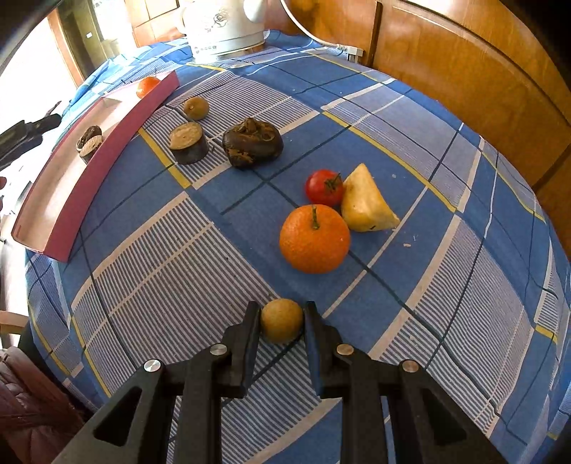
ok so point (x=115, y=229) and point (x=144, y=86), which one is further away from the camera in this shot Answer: Point (x=144, y=86).
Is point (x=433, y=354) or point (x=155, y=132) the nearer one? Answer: Point (x=433, y=354).
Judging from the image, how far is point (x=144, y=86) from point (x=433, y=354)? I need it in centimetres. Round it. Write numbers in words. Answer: Forty-two centimetres.
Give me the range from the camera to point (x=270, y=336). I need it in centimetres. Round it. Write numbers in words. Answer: Eleven centimetres.
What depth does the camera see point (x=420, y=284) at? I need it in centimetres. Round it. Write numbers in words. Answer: Thirteen centimetres.
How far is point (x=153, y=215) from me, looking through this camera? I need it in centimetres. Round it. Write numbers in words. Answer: Fifteen centimetres.
